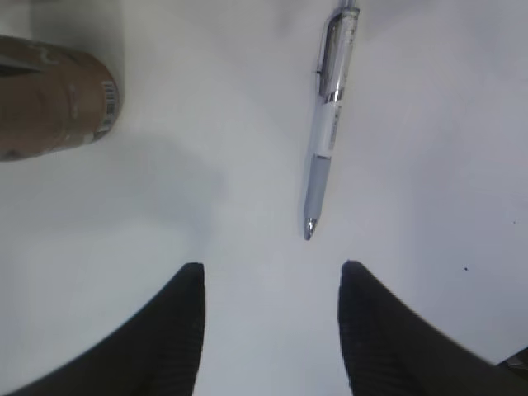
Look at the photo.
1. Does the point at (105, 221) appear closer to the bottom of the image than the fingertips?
no
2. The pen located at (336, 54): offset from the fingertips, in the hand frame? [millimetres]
right: 37 mm / up: 59 mm / forward: 141 mm
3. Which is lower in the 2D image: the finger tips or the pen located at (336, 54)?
the finger tips
